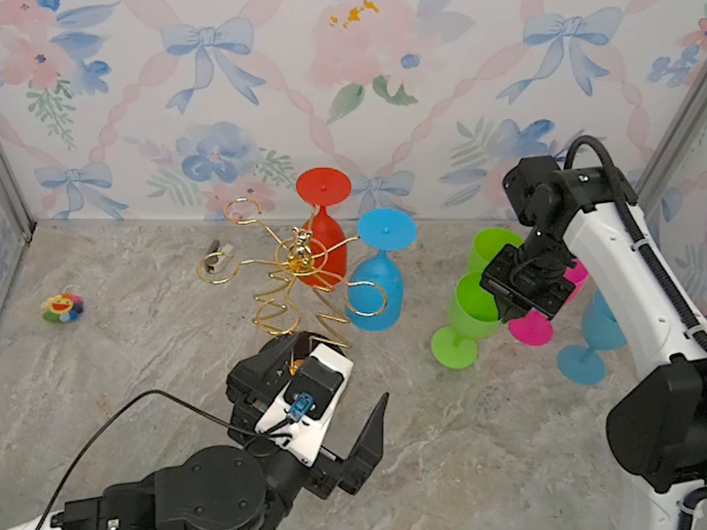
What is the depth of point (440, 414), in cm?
98.0
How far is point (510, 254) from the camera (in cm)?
82.3
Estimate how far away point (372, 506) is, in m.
0.89
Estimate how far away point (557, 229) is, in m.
0.67
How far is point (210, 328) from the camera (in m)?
1.08
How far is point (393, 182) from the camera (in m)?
1.20
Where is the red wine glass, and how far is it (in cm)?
(321, 188), 85.4 cm
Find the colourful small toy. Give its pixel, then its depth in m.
(62, 308), 1.086 m
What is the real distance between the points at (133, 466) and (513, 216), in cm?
86.5
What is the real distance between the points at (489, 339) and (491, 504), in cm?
28.2
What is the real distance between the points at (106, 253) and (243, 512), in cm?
89.1
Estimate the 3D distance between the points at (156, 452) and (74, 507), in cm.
49.7
